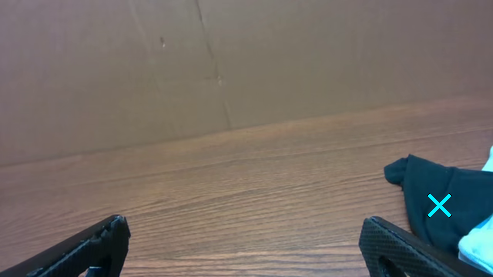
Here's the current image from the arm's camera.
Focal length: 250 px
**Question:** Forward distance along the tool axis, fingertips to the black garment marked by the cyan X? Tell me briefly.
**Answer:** Approx. 14.3cm.

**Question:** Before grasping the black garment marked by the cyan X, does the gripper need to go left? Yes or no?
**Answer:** no

